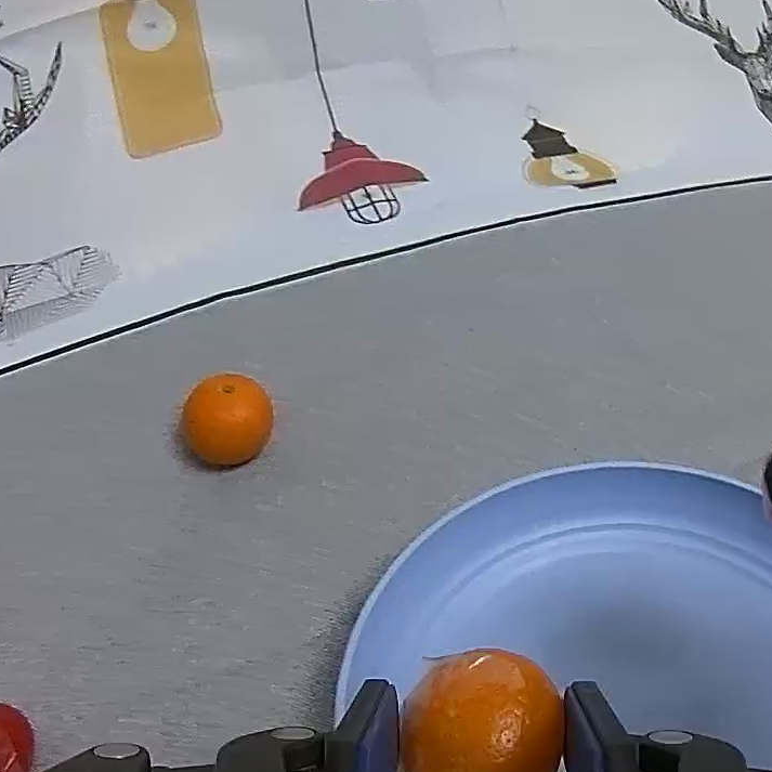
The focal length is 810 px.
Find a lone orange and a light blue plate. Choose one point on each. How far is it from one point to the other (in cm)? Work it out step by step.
Lone orange: pixel (229, 418), depth ~ 31.2 cm
Light blue plate: pixel (672, 605), depth ~ 28.2 cm
Difference across the image ~ 18.4 cm
Depth difference = 31.2 - 28.2 = 3.0 cm
Total distance = sqrt(difference across the image**2 + depth difference**2) = sqrt(18.4**2 + 3.0**2) = 18.6 cm
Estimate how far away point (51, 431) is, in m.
0.33
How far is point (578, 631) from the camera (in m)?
0.27
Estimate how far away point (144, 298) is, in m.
0.39
